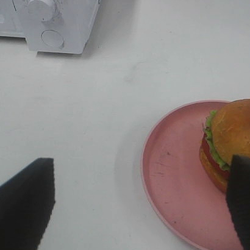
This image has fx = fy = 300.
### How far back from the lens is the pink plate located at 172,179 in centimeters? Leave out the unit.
38.0

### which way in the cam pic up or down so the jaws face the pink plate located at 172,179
down

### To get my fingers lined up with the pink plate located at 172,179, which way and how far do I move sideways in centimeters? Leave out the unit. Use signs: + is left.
-4.3

